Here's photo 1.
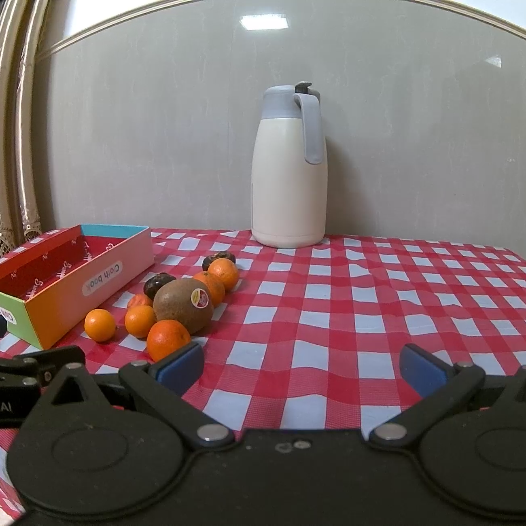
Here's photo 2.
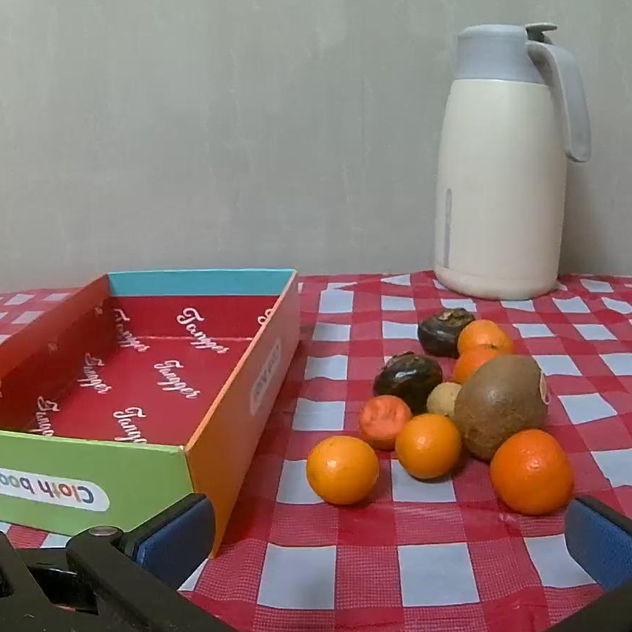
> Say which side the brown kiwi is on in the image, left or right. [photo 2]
Right
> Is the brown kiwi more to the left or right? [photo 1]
Left
